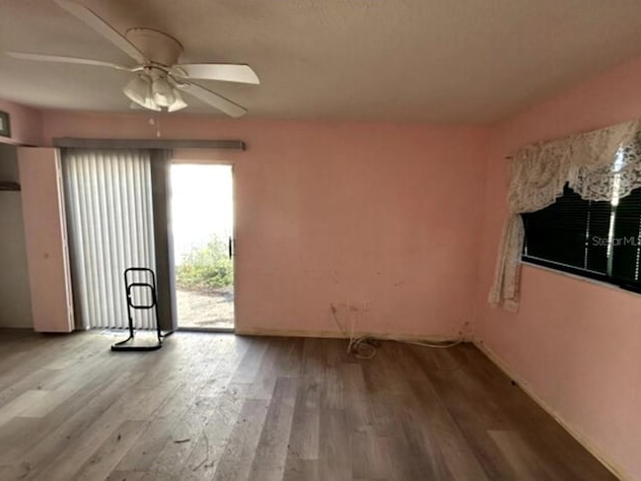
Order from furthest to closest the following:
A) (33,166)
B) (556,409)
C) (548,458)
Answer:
(33,166) → (556,409) → (548,458)

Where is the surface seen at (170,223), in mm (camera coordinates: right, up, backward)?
(-1605, 179, -3476)

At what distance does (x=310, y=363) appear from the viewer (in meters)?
3.06

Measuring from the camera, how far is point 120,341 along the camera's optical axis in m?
3.44

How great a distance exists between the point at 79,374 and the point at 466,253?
3863mm

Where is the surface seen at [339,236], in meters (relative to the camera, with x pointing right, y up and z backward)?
(0.21, 0.04, -3.57)

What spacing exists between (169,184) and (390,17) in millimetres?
2774

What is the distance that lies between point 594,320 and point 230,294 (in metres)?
3.34

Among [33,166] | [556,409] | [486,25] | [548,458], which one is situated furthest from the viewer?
[33,166]

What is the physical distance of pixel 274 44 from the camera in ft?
5.78

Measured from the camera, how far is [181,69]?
1.64m

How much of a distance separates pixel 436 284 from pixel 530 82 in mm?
2090

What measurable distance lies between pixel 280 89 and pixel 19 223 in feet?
11.1

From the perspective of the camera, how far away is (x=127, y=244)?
3.52m

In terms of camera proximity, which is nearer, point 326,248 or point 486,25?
point 486,25

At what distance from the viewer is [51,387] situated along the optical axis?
259 cm

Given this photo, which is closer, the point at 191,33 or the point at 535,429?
the point at 191,33

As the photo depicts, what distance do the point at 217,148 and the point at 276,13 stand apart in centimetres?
213

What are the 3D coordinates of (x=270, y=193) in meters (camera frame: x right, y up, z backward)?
(-0.55, 0.51, -3.52)

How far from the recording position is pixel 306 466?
185cm

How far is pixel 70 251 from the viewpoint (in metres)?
3.51

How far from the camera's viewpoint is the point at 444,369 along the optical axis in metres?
2.98

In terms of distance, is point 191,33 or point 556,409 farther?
point 556,409
